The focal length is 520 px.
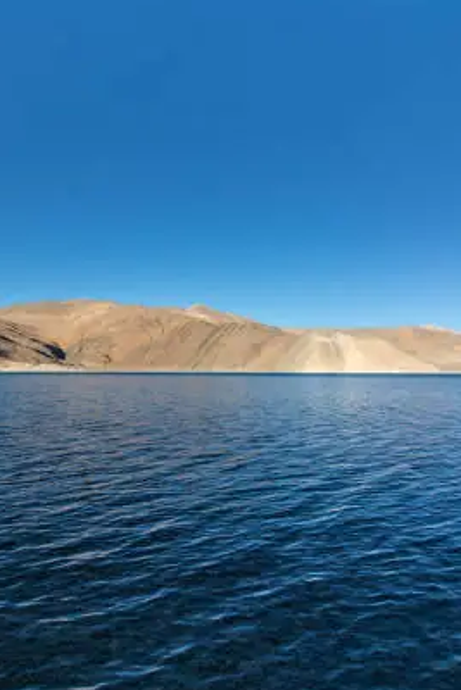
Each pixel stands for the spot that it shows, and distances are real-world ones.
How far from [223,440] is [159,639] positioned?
88.9ft

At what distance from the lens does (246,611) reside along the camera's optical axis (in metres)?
12.1

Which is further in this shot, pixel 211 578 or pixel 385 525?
pixel 385 525

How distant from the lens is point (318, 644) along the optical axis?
10.6m

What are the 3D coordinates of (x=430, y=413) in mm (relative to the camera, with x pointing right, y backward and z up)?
(23720, -61272, -8412)

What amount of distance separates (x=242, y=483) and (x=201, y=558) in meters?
9.41

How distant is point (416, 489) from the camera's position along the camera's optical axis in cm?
2416

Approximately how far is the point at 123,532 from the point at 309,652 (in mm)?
9165

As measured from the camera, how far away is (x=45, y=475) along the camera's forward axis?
85.4 feet

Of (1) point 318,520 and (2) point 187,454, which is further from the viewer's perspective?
(2) point 187,454

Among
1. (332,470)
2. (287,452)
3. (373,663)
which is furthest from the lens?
(287,452)

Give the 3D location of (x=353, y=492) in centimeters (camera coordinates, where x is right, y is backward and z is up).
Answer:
(554, -2335, -679)

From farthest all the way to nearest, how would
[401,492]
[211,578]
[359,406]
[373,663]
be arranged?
[359,406] → [401,492] → [211,578] → [373,663]

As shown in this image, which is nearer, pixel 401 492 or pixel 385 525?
pixel 385 525

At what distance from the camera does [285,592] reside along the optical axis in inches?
516

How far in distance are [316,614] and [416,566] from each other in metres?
4.50

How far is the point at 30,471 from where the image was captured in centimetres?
2662

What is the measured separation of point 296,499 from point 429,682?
12.8 metres

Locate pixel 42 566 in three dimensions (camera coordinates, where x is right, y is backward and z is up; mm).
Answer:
(-5295, -14699, -6334)

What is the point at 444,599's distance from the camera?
12.7 m

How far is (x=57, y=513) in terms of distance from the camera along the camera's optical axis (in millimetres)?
19908

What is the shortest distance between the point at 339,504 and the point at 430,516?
3.57 meters

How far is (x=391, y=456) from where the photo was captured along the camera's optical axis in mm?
32294
